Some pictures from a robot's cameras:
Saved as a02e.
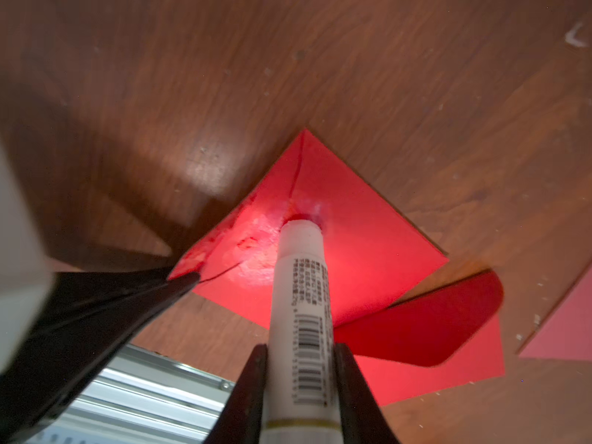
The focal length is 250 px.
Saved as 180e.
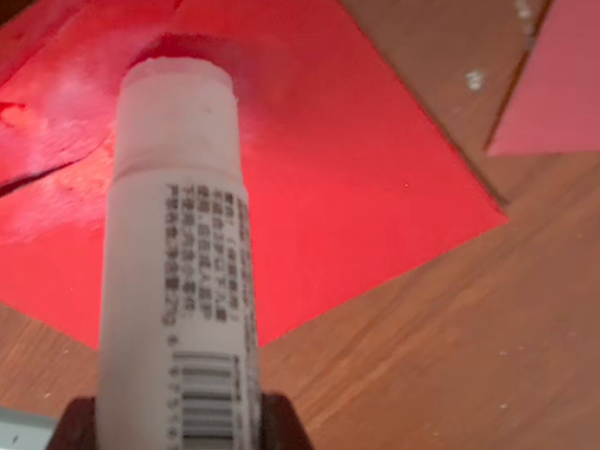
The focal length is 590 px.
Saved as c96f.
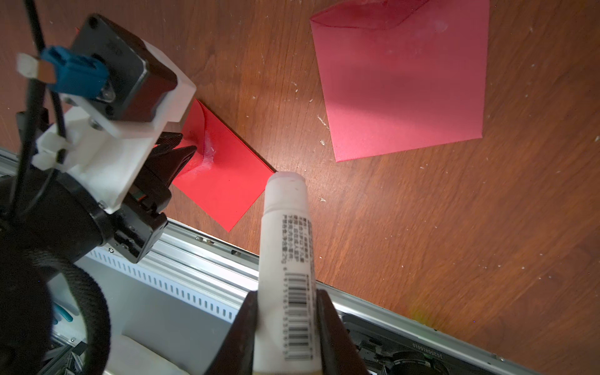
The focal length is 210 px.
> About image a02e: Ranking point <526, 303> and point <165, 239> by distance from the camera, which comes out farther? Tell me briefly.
I'd go with point <526, 303>.
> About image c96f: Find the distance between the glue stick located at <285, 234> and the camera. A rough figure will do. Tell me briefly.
Roughly 3 inches from the viewpoint.
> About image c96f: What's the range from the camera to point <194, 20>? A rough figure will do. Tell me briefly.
7 inches from the camera.
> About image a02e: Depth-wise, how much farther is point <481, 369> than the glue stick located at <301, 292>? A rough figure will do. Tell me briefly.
4 inches farther.
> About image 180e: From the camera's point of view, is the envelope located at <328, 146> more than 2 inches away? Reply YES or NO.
YES.
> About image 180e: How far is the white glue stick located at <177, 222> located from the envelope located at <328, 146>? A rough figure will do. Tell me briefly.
Looks like 2 inches.
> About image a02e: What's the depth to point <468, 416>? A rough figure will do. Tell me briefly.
About 9 inches.
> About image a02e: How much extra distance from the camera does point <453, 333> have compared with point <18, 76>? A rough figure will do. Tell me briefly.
2 inches farther.
